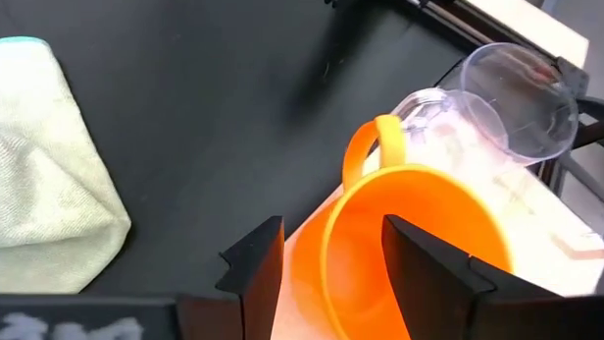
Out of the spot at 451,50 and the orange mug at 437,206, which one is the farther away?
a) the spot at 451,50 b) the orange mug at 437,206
a
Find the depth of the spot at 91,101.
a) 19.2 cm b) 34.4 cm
b
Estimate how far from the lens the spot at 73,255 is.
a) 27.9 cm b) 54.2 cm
a
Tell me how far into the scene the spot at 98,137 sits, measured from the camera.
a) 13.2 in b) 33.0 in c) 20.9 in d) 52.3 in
a
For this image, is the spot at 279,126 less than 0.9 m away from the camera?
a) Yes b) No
a
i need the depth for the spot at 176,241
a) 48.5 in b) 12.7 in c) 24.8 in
b
